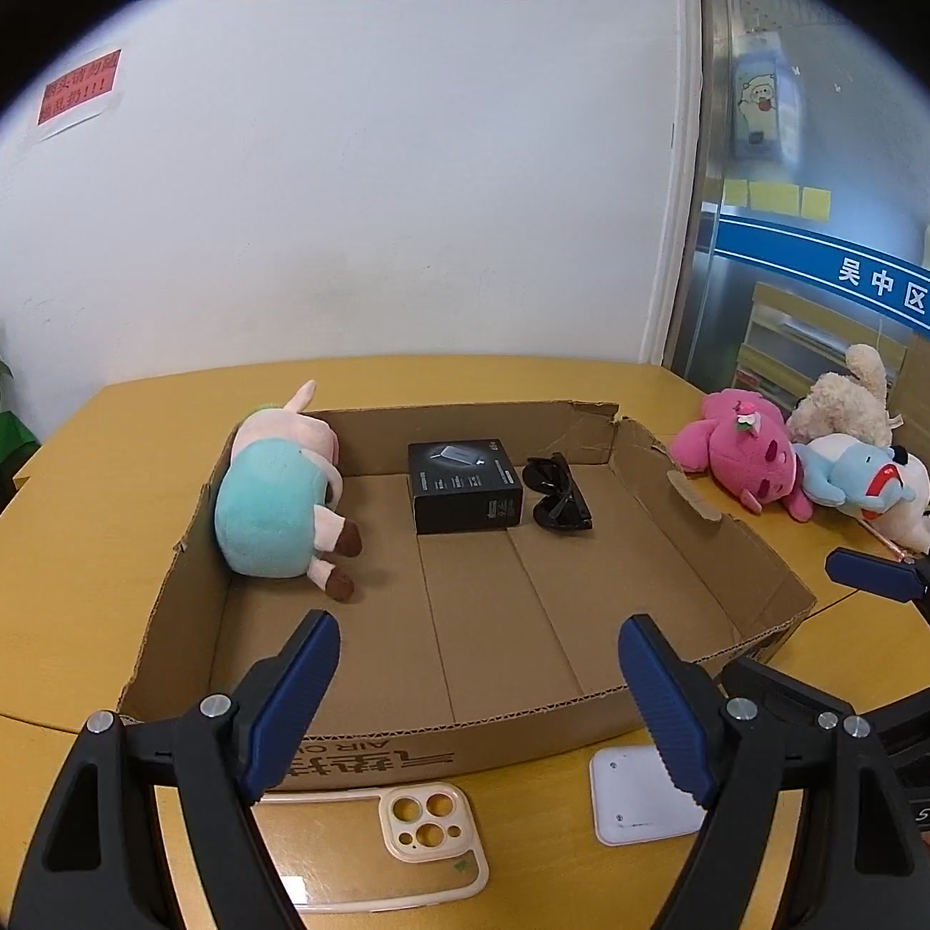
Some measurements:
[request] What's nearer the camera in this picture, the cream phone case at x=432, y=830 or the shallow cardboard box at x=689, y=564?
[reply] The cream phone case is nearer.
[request] What's the z-distance of the black carton at x=465, y=487 from the camera in m?
[reply] Somewhere near 0.393 meters.
[request] Before I do anything, I need to know how wide the black carton at x=465, y=487 is. (Unit: m)
[reply] It's about 0.099 meters across.
[request] What distance is the teal-and-pink plush pig at x=275, y=501 from the camera at in m?
[reply] It's 0.288 meters away.
